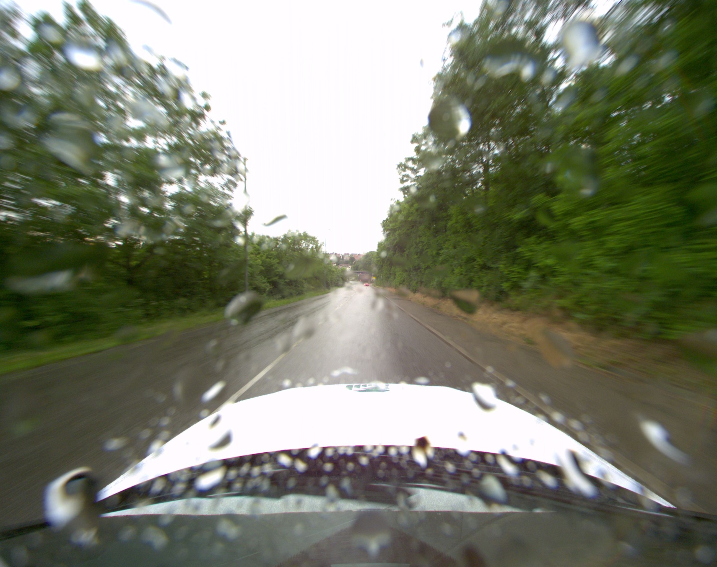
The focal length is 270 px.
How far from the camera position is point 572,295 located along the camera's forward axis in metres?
6.47

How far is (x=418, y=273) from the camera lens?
24.5 meters

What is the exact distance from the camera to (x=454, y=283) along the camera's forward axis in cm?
1346

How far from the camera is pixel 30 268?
20.7ft

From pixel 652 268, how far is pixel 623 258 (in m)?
2.39

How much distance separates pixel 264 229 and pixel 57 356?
20853mm

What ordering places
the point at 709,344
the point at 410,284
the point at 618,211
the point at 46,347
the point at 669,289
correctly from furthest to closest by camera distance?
the point at 410,284 → the point at 46,347 → the point at 618,211 → the point at 669,289 → the point at 709,344

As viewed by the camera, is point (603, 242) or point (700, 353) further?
point (603, 242)

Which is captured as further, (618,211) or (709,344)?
(618,211)

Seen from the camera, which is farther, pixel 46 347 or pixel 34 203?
pixel 46 347

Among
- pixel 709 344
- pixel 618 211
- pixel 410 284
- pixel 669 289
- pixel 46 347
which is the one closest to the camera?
pixel 709 344

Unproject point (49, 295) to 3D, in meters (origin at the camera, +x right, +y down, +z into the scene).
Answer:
(-8.07, 0.35, 6.89)

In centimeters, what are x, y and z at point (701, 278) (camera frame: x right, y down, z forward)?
(528, -5, 420)

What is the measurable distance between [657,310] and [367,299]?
21.8m

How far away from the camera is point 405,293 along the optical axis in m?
32.3

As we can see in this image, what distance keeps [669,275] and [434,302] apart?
45.2 feet

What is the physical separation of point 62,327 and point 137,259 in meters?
5.52

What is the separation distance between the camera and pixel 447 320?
10.6m

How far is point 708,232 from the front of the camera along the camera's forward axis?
170 inches

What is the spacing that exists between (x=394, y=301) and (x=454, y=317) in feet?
29.4

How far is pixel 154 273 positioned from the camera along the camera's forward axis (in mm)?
10396

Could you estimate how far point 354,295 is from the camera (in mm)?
33641

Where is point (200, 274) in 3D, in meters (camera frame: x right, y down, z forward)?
(-8.93, -0.42, 14.71)
